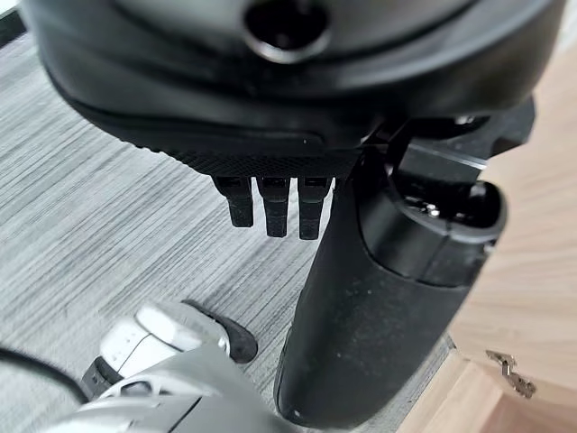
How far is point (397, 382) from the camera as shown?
0.073 m

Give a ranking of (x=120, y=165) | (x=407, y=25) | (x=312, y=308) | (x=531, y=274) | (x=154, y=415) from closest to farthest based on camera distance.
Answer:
(x=407, y=25) < (x=312, y=308) < (x=154, y=415) < (x=531, y=274) < (x=120, y=165)

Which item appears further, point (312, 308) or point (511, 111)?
point (312, 308)

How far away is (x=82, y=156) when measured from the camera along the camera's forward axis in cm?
53.3

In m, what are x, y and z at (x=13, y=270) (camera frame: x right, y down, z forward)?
(-0.516, 0.077, 0.480)

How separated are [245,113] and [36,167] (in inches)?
26.82

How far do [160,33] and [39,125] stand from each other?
27.87 inches

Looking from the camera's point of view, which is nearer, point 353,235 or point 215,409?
point 353,235

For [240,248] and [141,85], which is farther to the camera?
[240,248]

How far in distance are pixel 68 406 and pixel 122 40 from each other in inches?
25.58

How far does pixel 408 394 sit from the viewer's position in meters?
0.586

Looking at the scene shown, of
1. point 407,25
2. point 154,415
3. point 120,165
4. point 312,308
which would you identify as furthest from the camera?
point 120,165

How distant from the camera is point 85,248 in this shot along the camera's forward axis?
50.9 cm

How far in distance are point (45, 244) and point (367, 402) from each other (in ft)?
2.110

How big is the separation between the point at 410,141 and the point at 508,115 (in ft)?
0.065

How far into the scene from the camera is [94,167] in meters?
0.534

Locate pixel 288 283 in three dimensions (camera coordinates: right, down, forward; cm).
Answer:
(-2.8, 11.9, 57.1)

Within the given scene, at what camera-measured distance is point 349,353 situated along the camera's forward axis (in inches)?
2.77

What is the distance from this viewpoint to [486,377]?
0.549m

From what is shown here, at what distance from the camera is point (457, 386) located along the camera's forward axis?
0.548 meters

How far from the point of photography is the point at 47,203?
508 mm

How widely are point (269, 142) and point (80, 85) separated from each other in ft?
0.120

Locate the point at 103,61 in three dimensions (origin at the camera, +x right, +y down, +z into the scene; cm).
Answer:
(-3.4, -2.8, 4.6)
